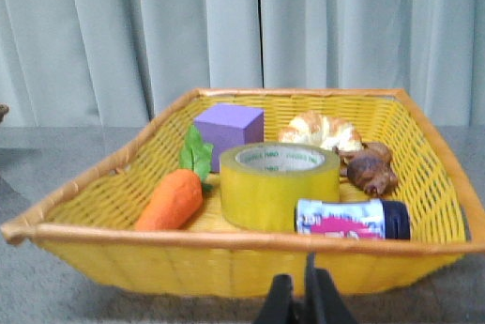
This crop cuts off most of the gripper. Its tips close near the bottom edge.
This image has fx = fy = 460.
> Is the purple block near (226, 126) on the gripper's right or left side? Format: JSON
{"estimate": "left"}
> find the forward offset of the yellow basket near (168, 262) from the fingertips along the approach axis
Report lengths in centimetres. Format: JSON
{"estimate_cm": 14.3}
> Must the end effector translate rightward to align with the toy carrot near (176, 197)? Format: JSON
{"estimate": false}
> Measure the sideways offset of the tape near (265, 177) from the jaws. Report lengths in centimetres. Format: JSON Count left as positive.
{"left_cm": 2.7}
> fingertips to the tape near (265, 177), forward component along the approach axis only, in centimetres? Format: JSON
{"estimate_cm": 25.1}
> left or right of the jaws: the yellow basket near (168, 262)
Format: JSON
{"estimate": "left"}
